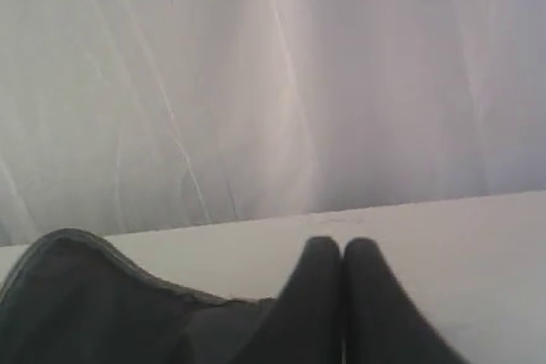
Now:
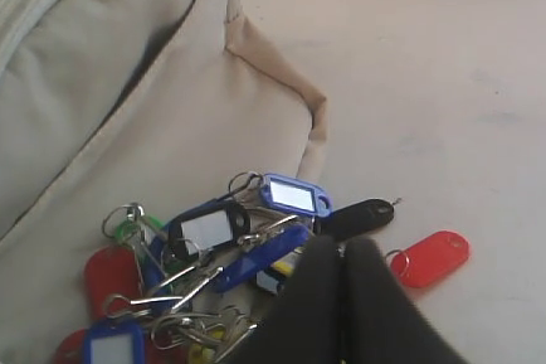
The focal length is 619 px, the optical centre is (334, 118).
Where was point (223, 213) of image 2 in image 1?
out of view
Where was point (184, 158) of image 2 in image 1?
out of view
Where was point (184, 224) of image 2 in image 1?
out of view
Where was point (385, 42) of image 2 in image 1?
[506, 322]
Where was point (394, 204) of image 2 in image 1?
out of view
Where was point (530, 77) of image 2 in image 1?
out of view
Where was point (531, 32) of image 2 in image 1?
out of view
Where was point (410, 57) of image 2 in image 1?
[529, 338]
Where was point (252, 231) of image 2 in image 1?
out of view
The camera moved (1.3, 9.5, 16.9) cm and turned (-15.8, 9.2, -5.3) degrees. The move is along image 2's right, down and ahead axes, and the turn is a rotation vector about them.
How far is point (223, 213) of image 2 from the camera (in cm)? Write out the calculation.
Same point in image 1: out of view, so can't triangulate
Estimated depth ≈ 28.0 cm
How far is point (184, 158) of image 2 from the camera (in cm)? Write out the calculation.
Same point in image 1: out of view, so can't triangulate
Estimated depth ≈ 32.3 cm
